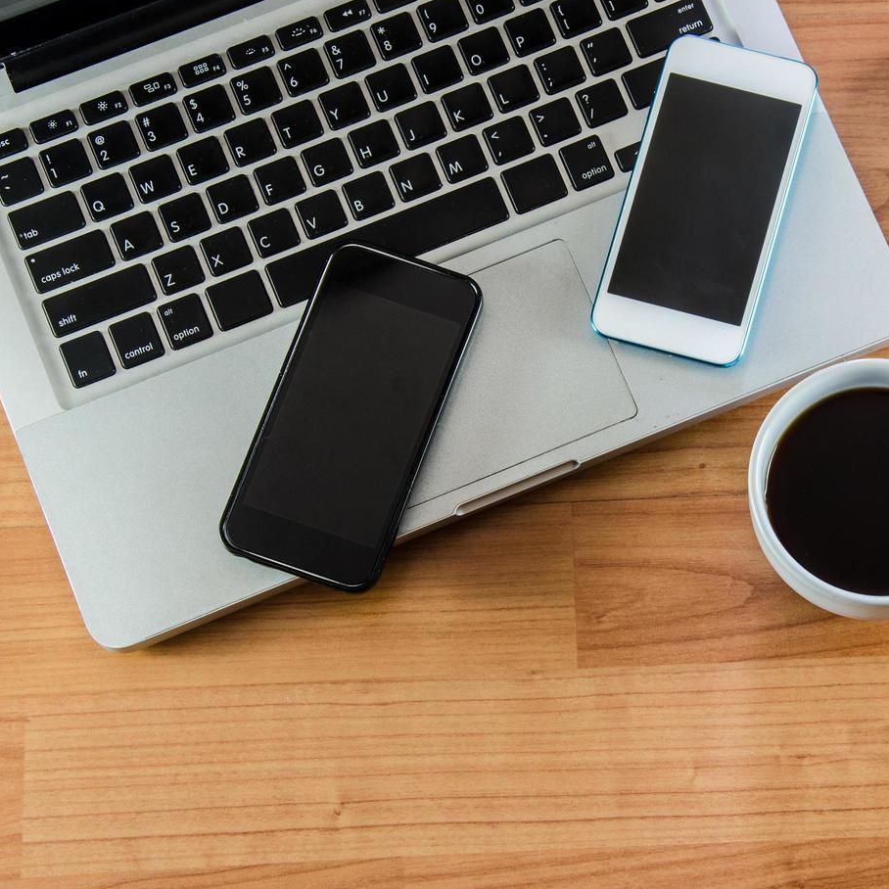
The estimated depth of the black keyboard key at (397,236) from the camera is 62.2 centimetres.
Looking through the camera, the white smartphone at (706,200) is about 61.7 centimetres away.
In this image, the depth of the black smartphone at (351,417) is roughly 61.5 centimetres.
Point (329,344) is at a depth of 61.9 centimetres.
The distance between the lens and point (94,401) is 61.7 centimetres.
